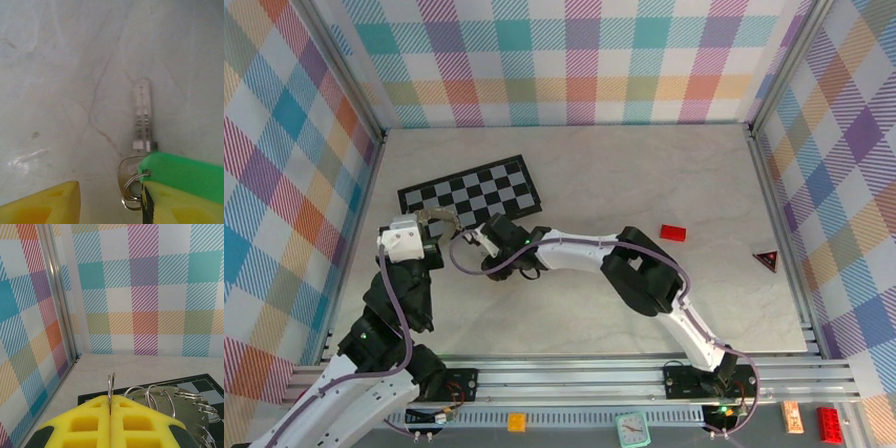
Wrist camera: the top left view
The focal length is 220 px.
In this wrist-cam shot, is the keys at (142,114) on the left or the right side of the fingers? right
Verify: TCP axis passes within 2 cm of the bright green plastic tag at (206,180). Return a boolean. false
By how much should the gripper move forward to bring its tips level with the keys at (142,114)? 0.022 m
